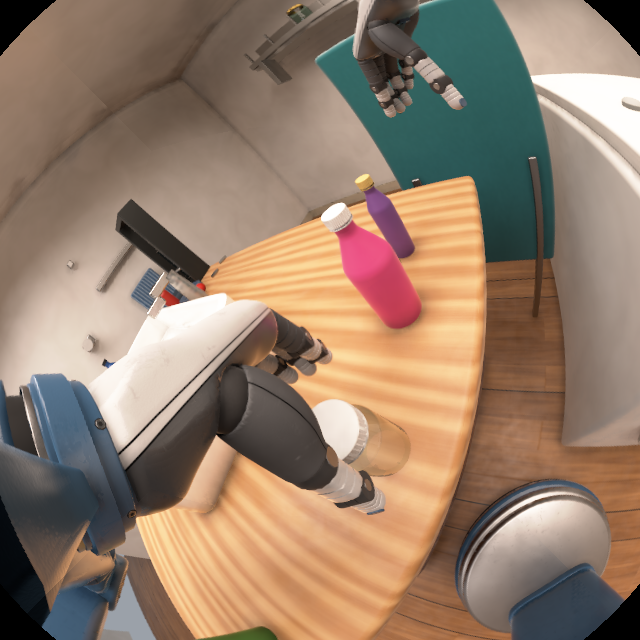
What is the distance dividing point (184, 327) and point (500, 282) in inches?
64.57

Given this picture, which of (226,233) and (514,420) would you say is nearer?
(514,420)

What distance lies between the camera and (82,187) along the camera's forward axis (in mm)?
1207

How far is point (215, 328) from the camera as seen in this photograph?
10.9 centimetres

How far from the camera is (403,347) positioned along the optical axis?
0.345 m

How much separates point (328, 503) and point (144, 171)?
2.675m

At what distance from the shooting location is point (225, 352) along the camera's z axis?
0.103 metres

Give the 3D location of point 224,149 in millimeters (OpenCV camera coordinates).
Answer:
(-1081, -1930, 2228)

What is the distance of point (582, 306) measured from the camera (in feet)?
1.713

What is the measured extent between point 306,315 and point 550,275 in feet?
4.634

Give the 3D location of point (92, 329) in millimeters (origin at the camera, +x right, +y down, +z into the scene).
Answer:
(-1809, 76, 1405)

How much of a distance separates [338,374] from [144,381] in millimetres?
341

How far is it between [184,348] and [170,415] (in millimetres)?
29

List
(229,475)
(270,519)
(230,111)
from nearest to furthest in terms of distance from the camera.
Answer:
(270,519)
(229,475)
(230,111)

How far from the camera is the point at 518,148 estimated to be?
16.79 inches

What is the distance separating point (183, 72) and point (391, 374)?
360.1 cm

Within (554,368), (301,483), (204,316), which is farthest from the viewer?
(554,368)

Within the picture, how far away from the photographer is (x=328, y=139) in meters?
2.149

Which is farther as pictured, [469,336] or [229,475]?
[229,475]

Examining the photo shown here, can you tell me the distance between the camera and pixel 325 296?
1.714ft

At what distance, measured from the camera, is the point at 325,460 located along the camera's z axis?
11.9 cm

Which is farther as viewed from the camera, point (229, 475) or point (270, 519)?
point (229, 475)

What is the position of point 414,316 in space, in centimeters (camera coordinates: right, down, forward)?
(13.7, -0.5, 34.6)
